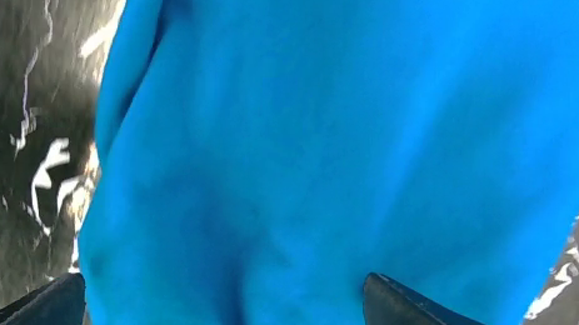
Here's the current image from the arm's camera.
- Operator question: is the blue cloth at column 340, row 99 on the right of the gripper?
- Yes.
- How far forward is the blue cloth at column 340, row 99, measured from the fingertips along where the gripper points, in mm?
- Approx. 32 millimetres.
